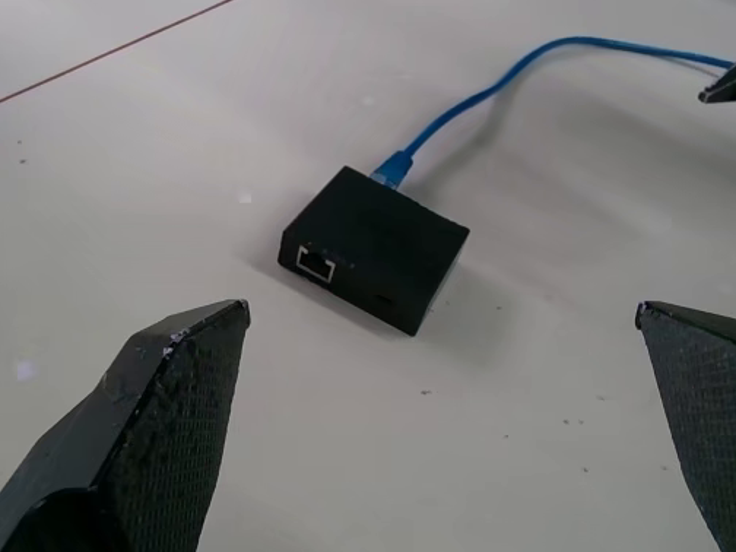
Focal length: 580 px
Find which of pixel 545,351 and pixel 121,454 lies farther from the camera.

pixel 545,351

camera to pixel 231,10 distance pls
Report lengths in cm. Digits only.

30.3

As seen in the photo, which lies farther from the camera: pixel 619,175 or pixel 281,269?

pixel 619,175

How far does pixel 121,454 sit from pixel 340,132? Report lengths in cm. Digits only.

21.3

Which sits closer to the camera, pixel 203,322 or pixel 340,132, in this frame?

pixel 203,322

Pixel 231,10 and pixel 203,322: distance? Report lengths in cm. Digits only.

26.7

